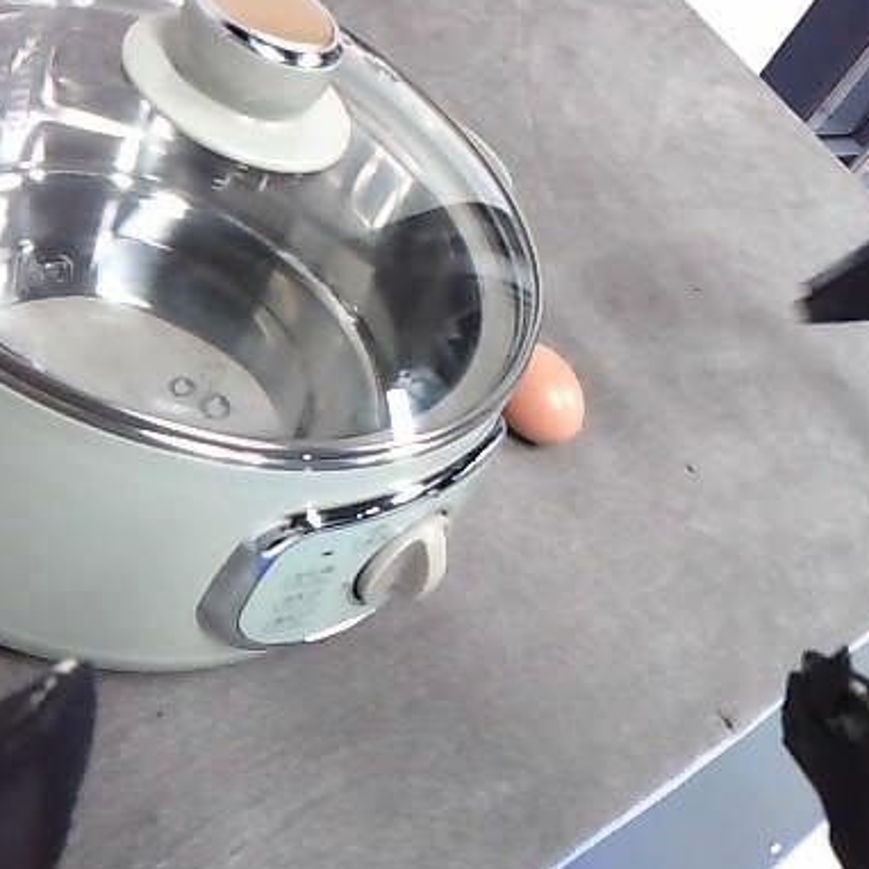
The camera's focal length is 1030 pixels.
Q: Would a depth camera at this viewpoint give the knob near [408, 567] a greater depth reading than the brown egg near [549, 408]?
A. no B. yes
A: A
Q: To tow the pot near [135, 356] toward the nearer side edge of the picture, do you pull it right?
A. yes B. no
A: B
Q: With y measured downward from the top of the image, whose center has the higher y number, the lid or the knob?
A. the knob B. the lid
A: A
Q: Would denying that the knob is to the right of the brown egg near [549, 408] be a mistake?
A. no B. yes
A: A
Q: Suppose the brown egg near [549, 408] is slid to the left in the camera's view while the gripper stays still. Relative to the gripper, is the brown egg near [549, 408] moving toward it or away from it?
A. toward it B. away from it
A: A
